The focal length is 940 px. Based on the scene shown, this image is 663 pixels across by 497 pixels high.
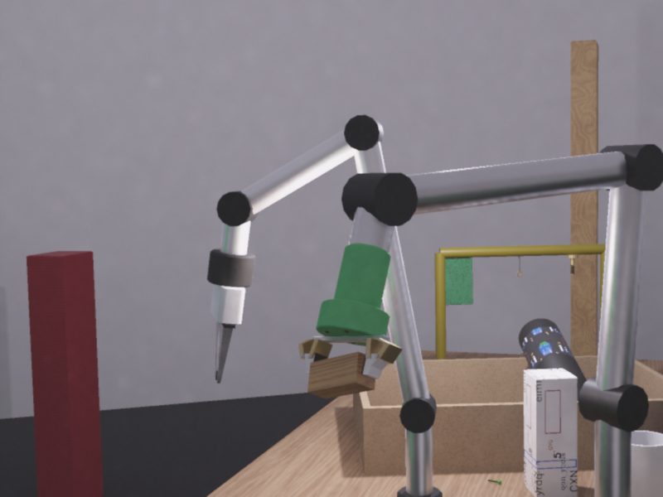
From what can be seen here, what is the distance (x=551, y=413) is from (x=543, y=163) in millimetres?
450

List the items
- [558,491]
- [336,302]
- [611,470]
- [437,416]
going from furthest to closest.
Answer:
[437,416] → [558,491] → [611,470] → [336,302]

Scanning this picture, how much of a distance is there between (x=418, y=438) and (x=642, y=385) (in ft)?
2.301

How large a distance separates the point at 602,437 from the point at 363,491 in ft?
1.376

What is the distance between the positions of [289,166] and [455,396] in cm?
82.1

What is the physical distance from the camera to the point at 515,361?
203.8 centimetres

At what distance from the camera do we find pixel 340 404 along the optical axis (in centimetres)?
215.7

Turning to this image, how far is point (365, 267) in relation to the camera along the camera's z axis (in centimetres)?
113.2

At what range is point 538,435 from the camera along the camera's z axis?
1.510 meters

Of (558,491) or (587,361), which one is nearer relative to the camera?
(558,491)

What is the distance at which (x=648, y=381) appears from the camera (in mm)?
1893

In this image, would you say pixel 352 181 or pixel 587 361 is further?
pixel 587 361

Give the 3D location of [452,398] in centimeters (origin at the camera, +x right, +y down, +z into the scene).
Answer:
(26.1, 32.6, 204.2)

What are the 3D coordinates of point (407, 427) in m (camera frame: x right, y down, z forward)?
(0.115, 0.271, 1.431)

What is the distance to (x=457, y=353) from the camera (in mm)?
2722

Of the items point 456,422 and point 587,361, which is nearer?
point 456,422

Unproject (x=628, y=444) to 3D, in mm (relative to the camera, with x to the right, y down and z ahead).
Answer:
(428, 282, 1358)

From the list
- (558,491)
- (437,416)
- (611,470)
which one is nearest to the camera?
(611,470)

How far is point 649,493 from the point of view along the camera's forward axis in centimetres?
148.5

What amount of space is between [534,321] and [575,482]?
49.5 centimetres

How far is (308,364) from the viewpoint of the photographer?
1.157 metres

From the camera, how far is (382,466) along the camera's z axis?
1.654 m

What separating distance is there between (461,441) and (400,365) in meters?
0.296
